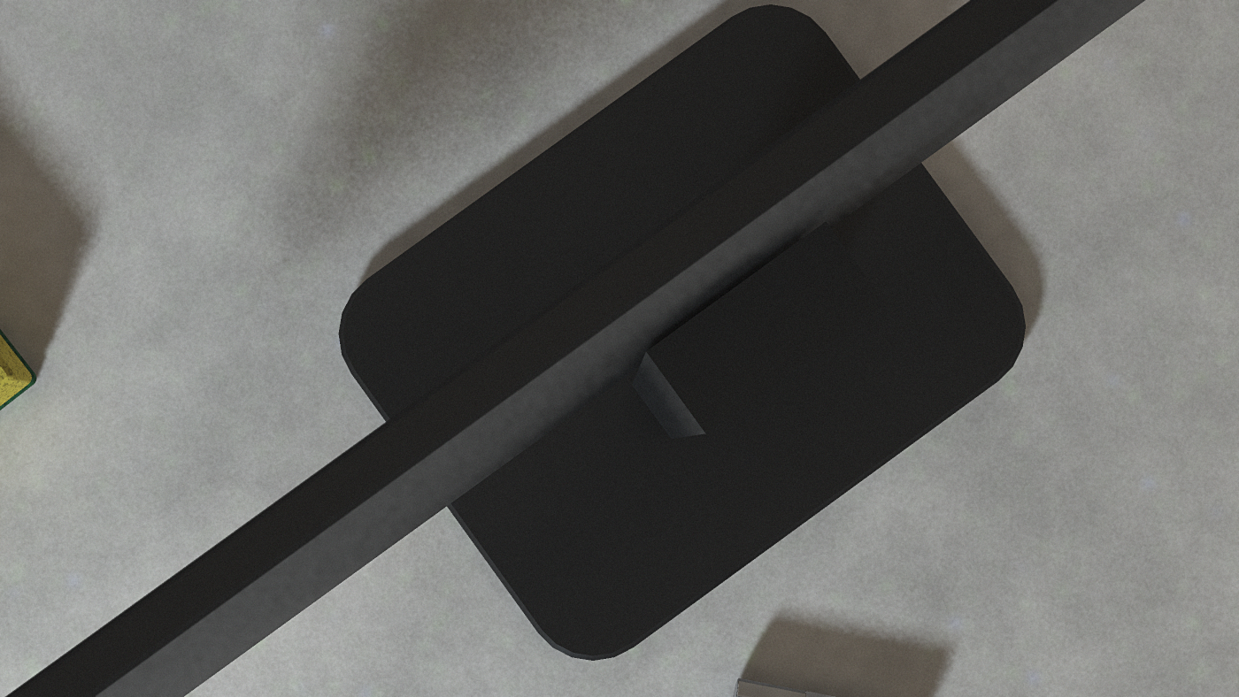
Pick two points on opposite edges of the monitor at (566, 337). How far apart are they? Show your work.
Physical span ≈ 16.9 cm
Edge pixels: (470, 204), (737, 571)
Span in the image = √((737 - 470)² + (571 - 204)²) = 454 px
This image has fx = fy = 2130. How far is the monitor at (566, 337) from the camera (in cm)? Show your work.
Depth = focal length × physical span / span in the image = 2130 × 16.9 / 454 = 79.3 cm
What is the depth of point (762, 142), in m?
0.799
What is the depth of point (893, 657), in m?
0.801
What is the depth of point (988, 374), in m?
0.796
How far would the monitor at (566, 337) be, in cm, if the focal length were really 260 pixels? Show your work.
Depth = focal length × physical span / span in the image = 260 × 16.9 / 454 = 9.7 cm
